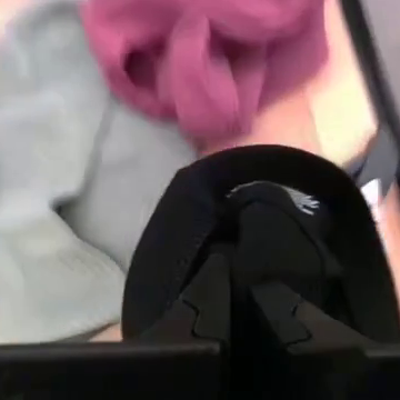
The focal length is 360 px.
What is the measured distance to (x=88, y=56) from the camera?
0.234m

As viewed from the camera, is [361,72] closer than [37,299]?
No

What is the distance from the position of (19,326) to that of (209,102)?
15.8 centimetres

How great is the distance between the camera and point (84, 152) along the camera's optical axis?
215 mm

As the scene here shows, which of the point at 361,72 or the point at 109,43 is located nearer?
the point at 109,43

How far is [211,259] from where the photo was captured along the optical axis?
100mm

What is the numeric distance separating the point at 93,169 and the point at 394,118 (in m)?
0.205

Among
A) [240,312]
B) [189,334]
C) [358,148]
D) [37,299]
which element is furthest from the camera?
[358,148]

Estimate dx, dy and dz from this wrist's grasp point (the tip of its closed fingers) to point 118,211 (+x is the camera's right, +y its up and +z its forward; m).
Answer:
(-0.057, 0.013, 0.103)

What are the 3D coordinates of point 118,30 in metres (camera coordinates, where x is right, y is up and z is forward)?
(-0.046, 0.096, 0.203)

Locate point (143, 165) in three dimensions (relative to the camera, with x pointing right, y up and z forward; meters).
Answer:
(-0.034, 0.021, 0.220)

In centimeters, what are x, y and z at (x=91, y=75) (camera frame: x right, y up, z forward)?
(-7.0, 8.0, 23.0)

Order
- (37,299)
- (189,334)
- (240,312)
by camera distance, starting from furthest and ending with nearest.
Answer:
(37,299)
(240,312)
(189,334)

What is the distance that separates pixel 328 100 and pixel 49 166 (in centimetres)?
19.0

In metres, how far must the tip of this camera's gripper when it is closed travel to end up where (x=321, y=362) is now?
0.063

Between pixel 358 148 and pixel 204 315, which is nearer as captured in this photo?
pixel 204 315

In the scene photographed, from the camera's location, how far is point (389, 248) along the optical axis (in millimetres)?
229

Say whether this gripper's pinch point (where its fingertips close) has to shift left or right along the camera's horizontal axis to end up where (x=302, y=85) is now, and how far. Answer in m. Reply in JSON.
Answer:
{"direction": "right", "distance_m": 0.063}

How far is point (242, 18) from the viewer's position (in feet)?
0.666

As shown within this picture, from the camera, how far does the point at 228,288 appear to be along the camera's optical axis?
0.081m

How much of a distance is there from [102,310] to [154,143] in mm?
102

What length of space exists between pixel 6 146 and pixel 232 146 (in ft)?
0.460

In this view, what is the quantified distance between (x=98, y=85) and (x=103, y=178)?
0.062 meters

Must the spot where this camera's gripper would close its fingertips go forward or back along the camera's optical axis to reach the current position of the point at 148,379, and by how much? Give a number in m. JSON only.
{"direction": "back", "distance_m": 0.074}

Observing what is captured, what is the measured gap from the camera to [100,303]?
19.3 cm

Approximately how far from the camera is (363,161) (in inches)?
9.32

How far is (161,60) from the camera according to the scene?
0.210 m
